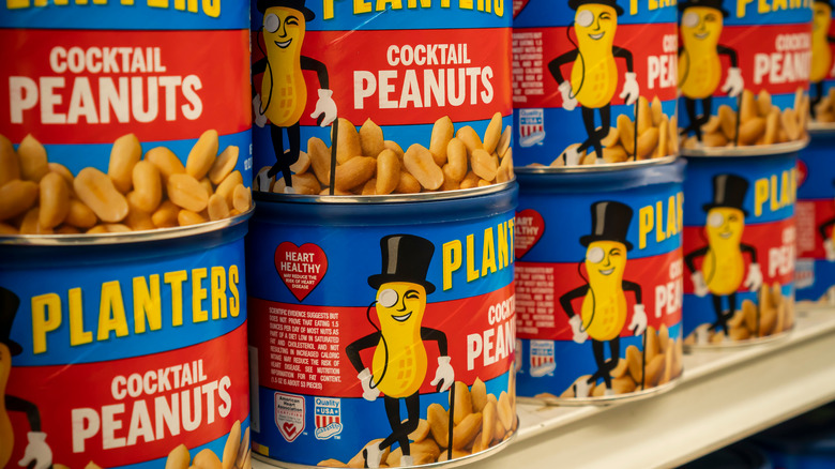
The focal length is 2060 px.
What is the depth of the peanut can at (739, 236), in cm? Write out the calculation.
Edge pixels: (739, 156), (739, 342)
Actual size ~ 8.4 cm
Size in pixels = 342 - 156 = 186 px
Depth = focal length * actual size / size in pixels = 2060 * 8.4 / 186 = 93.0 cm
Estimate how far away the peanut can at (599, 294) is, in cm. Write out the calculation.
Edge pixels: (599, 165), (599, 399)
Actual size ~ 9.7 cm
Size in pixels = 399 - 165 = 234 px
Depth = focal length * actual size / size in pixels = 2060 * 9.7 / 234 = 85.4 cm
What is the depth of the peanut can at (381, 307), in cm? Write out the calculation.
Edge pixels: (383, 196), (383, 468)
Actual size ~ 10.3 cm
Size in pixels = 468 - 196 = 272 px
Depth = focal length * actual size / size in pixels = 2060 * 10.3 / 272 = 78.0 cm
